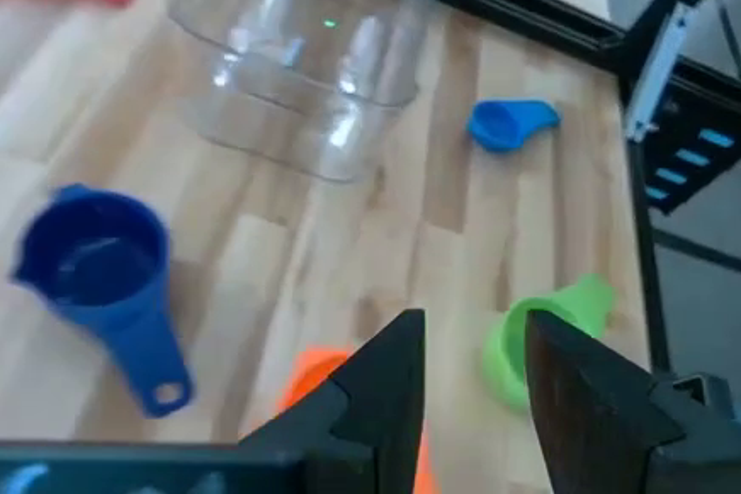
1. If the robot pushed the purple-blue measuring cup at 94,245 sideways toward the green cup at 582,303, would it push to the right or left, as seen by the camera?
right
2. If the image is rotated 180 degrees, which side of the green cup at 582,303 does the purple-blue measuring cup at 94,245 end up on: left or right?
right
